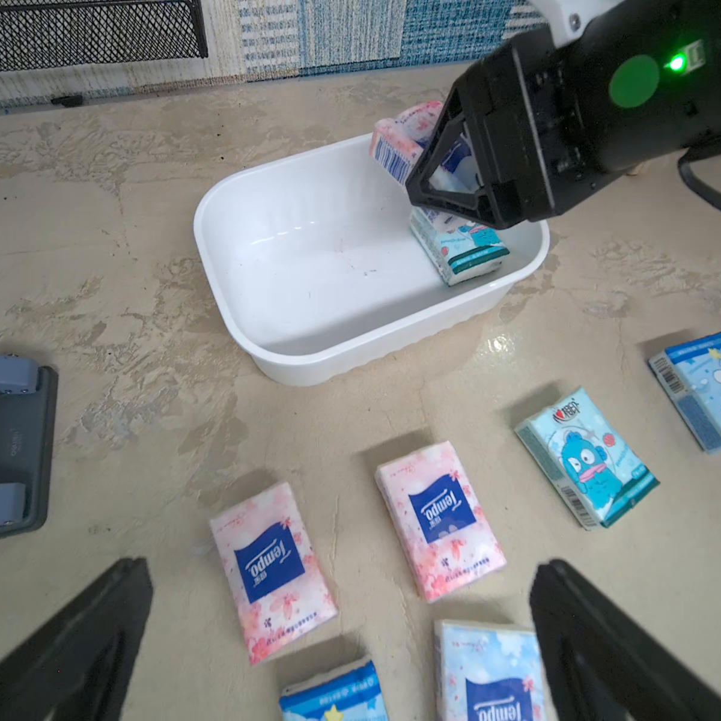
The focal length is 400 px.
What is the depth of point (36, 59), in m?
0.342
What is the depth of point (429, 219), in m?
0.336
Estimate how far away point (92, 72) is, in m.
0.448
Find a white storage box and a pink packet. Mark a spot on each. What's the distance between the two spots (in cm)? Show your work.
White storage box: pixel (328, 289), depth ≈ 33.6 cm
Pink packet: pixel (285, 602), depth ≈ 21.4 cm
Gap in the image plane ≈ 17.3 cm
Depth gap = 33.6 − 21.4 = 12.2 cm
Straight-line distance = √(gap in the image plane² + depth gap²) = √(17.3² + 12.2²) = 21.2 cm
